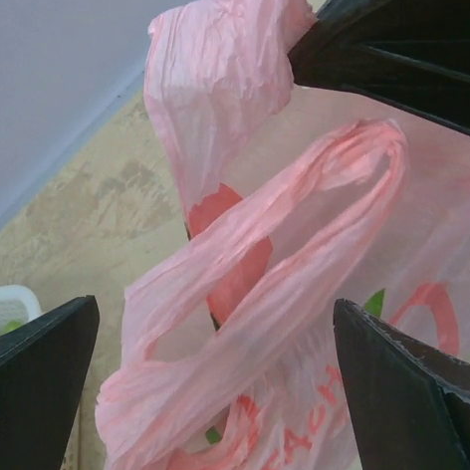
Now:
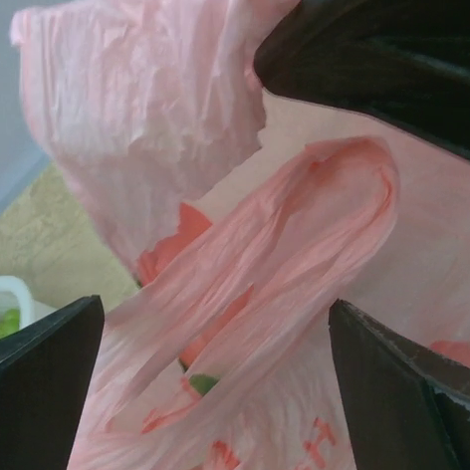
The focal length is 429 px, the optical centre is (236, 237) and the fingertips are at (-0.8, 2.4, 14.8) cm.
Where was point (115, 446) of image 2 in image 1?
[149, 371]
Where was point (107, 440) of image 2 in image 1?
[142, 367]
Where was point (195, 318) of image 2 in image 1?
[226, 265]
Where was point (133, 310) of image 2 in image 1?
[180, 259]
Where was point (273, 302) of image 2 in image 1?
[293, 273]
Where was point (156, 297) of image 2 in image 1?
[196, 254]
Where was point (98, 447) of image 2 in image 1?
[134, 373]
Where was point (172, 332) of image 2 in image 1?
[208, 276]
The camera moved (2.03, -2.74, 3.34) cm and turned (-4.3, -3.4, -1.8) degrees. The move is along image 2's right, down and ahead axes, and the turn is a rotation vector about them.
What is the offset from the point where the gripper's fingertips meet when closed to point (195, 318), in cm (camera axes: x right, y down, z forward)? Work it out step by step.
Match in image 1: (226, 265)
Lens distortion: small
Corrected for the turn = (226, 265) rotated by (4.3, 3.4, 1.8) degrees = (251, 233)
Shift in y = 233 - 318 = -85 px
Pixels from centre = 233 - 237 = -4 px
Depth = (focal length · move down - pixels from centre · move ahead) / shift = (429 · (-2.74) - (-4) · 3.34) / (-85) = (-1175.46 - (-13.36)) / (-85) = -1162.1 / (-85) = 13.7 cm
Right of the camera = (x - centre x) · depth / focal length = (195 - 236) · 13.7 / 429 = -1.3 cm
Down from the camera = (y - centre y) · depth / focal length = (318 - 237) · 13.7 / 429 = 2.6 cm
From the fingertips = (right, down, depth) - fingertips = (-1.3, 2.6, 13.7) - (-0.8, 2.4, 14.8) = (-0.5, 0.2, -1.1) cm
Is that point where the fingertips would close? yes
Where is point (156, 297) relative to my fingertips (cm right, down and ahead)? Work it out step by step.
Match in image 1: (196, 254)
Lens distortion: small
Corrected for the turn = (196, 254) rotated by (4.3, 3.4, 1.8) degrees = (222, 221)
Shift in y = 221 - 297 = -76 px
Pixels from centre = 221 - 237 = -16 px
Depth = (focal length · move down - pixels from centre · move ahead) / shift = (429 · (-2.74) - (-16) · 3.34) / (-76) = (-1175.46 - (-53.44)) / (-76) = -1122.02 / (-76) = 14.8 cm
Right of the camera = (x - centre x) · depth / focal length = (156 - 236) · 14.8 / 429 = -2.8 cm
Down from the camera = (y - centre y) · depth / focal length = (297 - 237) · 14.8 / 429 = 2.1 cm
From the fingertips = (right, down, depth) - fingertips = (-2.8, 2.1, 14.8) - (-0.8, 2.4, 14.8) = (-2.0, -0.3, 0.0) cm
Is that point where the fingertips would close? yes
